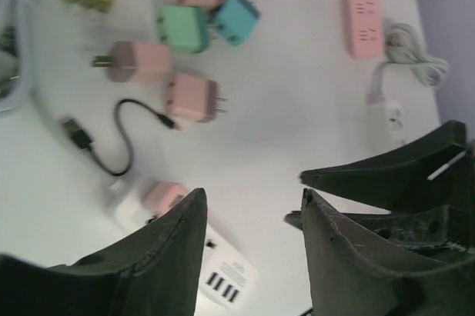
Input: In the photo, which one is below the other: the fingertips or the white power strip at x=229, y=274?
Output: the white power strip at x=229, y=274
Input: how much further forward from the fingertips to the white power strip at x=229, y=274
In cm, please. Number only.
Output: 3.4
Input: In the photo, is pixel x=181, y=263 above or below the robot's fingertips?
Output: below
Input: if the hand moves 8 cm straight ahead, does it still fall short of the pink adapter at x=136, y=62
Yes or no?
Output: yes
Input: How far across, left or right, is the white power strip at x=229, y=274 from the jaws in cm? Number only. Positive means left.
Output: 2.5
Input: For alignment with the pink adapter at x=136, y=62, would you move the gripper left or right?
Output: left
